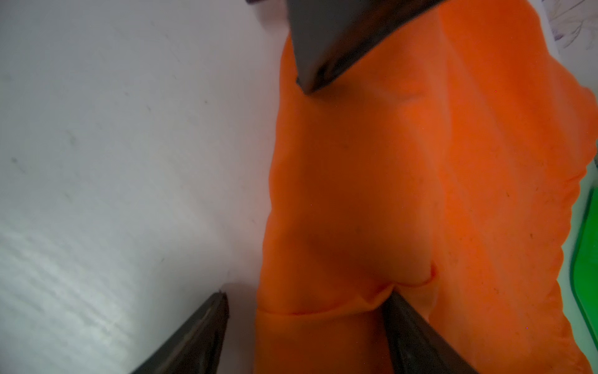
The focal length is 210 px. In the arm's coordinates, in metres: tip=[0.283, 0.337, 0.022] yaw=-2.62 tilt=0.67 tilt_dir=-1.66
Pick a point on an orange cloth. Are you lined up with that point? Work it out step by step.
Orange cloth: at (408, 184)
Going straight down, the gripper lands at: (299, 305)
Gap right in the picture ≈ 0.049 m
Gap up in the picture ≈ 0.053 m
Picture right, in the arm's axes = (cos(yaw), sin(yaw)) = (cos(-2.62), sin(-2.62)) = (-0.867, -0.498)
Picture up, in the arm's axes = (-sin(yaw), cos(yaw)) = (0.498, -0.867)
Move = gap right × picture right + gap up × picture up = 0.049 × (-0.867, -0.498) + 0.053 × (0.498, -0.867) = (-0.016, -0.070) m
Goal = tip + move = (0.283, 0.337) + (-0.016, -0.070) = (0.267, 0.267) m
Distance to move = √((-0.016)² + (-0.070)²) = 0.072 m
Lined up (within 0.02 m)? 0.072 ≥ 0.02, so no
